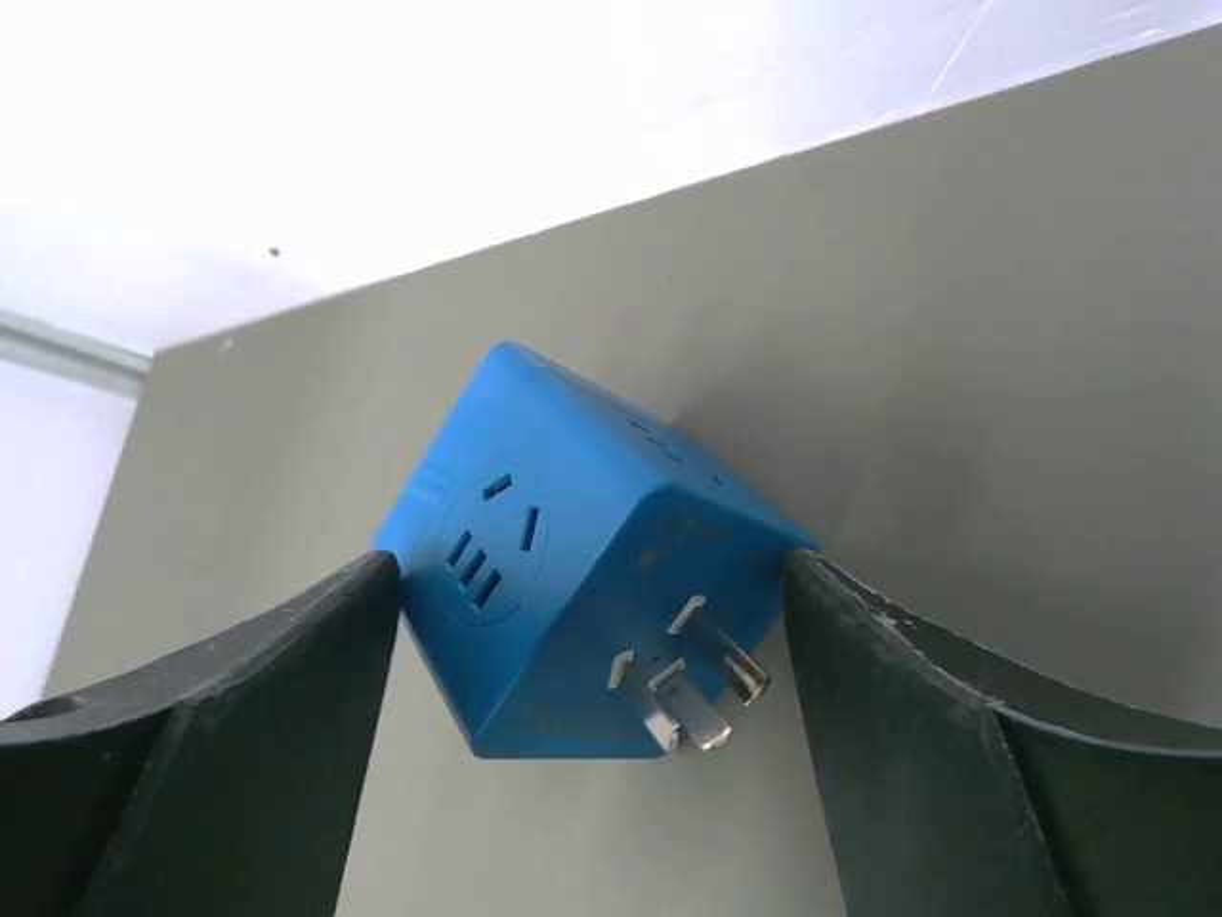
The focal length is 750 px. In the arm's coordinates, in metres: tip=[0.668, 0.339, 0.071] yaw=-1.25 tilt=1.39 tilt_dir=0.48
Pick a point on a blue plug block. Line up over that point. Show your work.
Blue plug block: at (592, 568)
Where the gripper would land: (592, 566)
Offset right in the image: about 0.023 m
Offset up in the image: about -0.012 m
Image right, in the arm's axes = (cos(yaw), sin(yaw)) = (cos(-1.25), sin(-1.25)) = (0.315, -0.949)
Image up, in the arm's axes = (-sin(yaw), cos(yaw)) = (0.949, 0.315)
Move = offset right * image right + offset up * image up = 0.023 * (0.315, -0.949) + (-0.012) * (0.949, 0.315) = (-0.004, -0.026) m
Goal = tip + move = (0.668, 0.339) + (-0.004, -0.026) = (0.664, 0.313) m
Distance to move = sqrt((-0.004)^2 + (-0.026)^2) = 0.026 m
Lined up before moving (within 0.02 m)? 0.026 >= 0.02, so no
